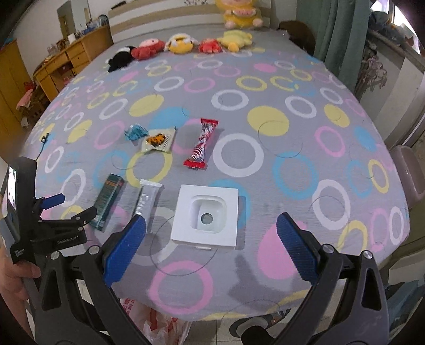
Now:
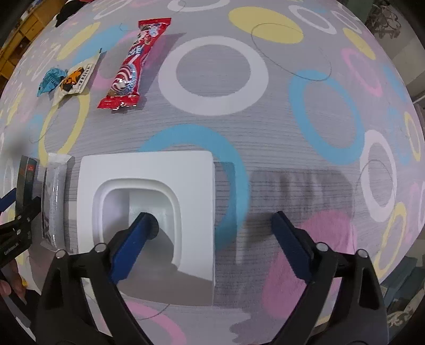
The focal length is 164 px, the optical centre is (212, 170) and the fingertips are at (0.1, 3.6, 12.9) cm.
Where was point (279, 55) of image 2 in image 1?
[271, 144]
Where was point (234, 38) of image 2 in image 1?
[249, 135]
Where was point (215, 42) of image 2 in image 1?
[240, 137]
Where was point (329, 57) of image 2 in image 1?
[302, 139]
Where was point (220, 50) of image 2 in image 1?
[242, 142]
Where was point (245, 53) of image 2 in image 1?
[253, 145]
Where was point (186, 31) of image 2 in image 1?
[225, 128]
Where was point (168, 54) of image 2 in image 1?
[217, 142]
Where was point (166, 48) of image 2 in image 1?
[215, 137]
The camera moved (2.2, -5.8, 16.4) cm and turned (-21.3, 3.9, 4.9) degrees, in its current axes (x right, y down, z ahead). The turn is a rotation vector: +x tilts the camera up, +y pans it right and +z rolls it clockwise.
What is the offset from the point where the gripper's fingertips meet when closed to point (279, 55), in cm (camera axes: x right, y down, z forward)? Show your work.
In image 1: (271, 144)
Lens distortion: too large to triangulate
Depth by eye ~ 13.5 cm
Right of the camera ~ 7.2 cm
Down from the camera ~ -12.6 cm
From the fingertips = (right, down, depth) - fingertips = (7.2, -12.6, 13.5) - (0.1, 3.6, 12.9) = (7.1, -16.2, 0.6) cm
Is that point where the fingertips would close? no
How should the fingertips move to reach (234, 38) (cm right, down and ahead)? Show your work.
In image 1: (249, 135)
Lens distortion: too large to triangulate
Depth by eye ~ 13.9 cm
Right of the camera ~ 2.4 cm
Down from the camera ~ -14.9 cm
From the fingertips = (right, down, depth) - fingertips = (2.4, -14.9, 13.9) - (0.1, 3.6, 12.9) = (2.3, -18.5, 1.0) cm
Is that point where the fingertips would close? no
